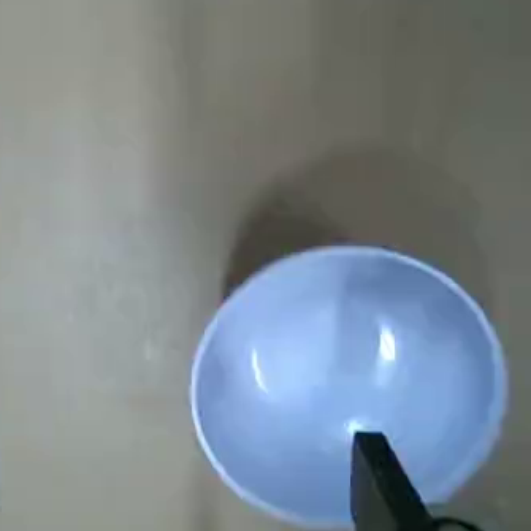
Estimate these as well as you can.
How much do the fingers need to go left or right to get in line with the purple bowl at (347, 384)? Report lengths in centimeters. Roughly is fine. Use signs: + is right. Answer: 7
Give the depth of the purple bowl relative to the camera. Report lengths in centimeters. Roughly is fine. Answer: 30
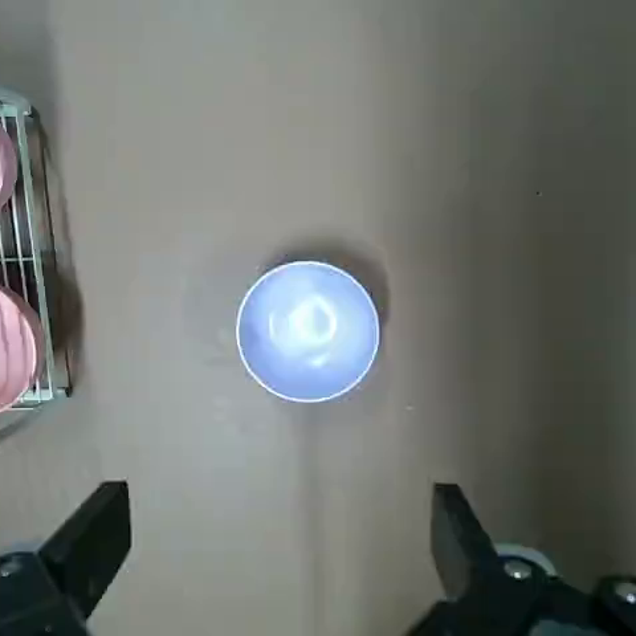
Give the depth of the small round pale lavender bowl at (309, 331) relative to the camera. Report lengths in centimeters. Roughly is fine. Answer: 51
